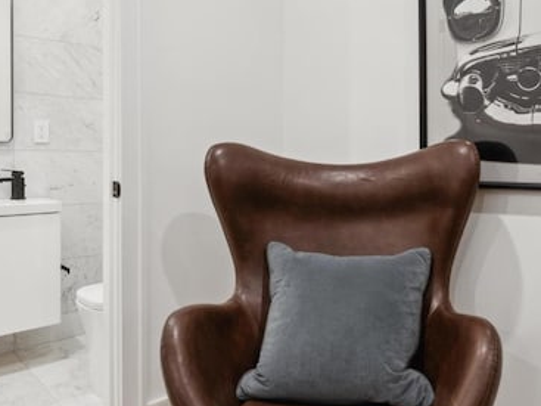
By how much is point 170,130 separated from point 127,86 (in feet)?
0.78

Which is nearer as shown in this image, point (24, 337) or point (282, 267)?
point (282, 267)

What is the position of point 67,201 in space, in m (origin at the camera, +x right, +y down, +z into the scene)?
(-1.15, -0.01, 3.06)

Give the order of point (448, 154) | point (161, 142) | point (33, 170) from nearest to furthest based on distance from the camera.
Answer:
point (448, 154)
point (161, 142)
point (33, 170)

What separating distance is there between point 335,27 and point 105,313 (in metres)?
1.44

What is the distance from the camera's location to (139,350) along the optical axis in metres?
2.01

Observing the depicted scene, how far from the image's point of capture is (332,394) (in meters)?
1.38

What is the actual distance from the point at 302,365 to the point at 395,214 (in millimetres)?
571

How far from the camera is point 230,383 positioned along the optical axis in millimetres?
1488

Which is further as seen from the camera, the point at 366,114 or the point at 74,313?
the point at 74,313

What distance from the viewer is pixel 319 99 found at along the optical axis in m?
2.21

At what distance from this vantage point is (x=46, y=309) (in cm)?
277

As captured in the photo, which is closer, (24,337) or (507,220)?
(507,220)

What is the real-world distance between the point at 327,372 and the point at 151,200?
0.97 metres

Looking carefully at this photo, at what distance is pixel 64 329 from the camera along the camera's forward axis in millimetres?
3165

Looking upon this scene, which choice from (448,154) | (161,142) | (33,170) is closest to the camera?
(448,154)

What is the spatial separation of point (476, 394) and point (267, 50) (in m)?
1.67

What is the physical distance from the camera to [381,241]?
5.50 feet

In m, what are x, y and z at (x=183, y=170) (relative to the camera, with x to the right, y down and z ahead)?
(-0.34, -0.13, 2.08)

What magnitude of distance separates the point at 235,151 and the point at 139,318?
2.44 ft

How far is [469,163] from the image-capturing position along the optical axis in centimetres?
151

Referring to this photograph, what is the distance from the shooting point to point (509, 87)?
1.56 m

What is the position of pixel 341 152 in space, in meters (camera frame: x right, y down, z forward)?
(0.30, -0.21, 2.14)
